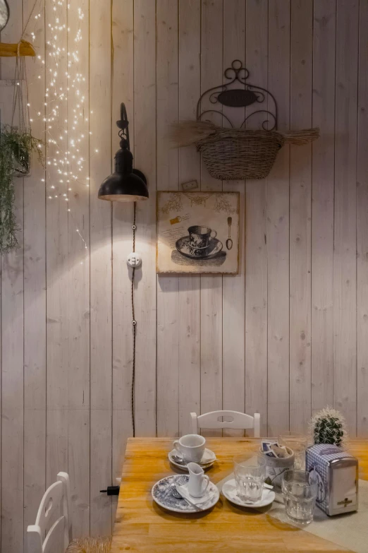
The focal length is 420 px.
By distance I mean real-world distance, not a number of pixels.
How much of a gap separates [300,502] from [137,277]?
4.04 feet

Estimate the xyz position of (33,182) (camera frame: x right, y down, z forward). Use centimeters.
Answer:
(-75, -47, 212)

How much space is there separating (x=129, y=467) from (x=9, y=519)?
0.91 metres

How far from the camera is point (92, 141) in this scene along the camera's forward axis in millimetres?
2125

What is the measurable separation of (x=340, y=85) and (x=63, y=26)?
142 cm

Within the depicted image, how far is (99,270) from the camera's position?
2.13m

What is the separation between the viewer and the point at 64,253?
2.13 m

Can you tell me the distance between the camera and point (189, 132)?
190 centimetres

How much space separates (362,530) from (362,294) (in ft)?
3.89

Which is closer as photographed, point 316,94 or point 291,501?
point 291,501

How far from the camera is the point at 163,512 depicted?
1.38m

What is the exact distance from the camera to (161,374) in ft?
7.06

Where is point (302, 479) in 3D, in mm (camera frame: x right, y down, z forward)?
(406, 692, 1449)

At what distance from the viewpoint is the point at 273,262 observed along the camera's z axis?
7.08ft

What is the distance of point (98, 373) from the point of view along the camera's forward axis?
214cm

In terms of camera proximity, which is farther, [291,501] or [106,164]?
[106,164]

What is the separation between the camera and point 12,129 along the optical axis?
2049 mm

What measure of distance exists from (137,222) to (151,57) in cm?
83

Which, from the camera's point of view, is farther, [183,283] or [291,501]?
[183,283]

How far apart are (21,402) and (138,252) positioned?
0.96 metres

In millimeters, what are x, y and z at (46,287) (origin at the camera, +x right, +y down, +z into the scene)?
(-689, 53, 2129)
